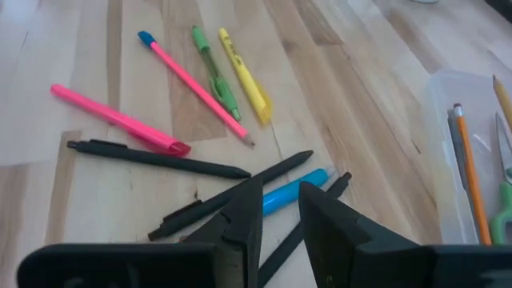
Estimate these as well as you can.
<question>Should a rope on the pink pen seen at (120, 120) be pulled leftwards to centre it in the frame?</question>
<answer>No.</answer>
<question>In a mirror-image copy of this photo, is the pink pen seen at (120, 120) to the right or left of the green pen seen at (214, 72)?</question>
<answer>Right.</answer>
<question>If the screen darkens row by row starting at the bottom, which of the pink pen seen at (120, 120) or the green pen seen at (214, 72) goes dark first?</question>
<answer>The pink pen.</answer>
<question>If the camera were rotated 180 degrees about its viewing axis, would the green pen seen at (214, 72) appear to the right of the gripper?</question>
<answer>Yes.</answer>
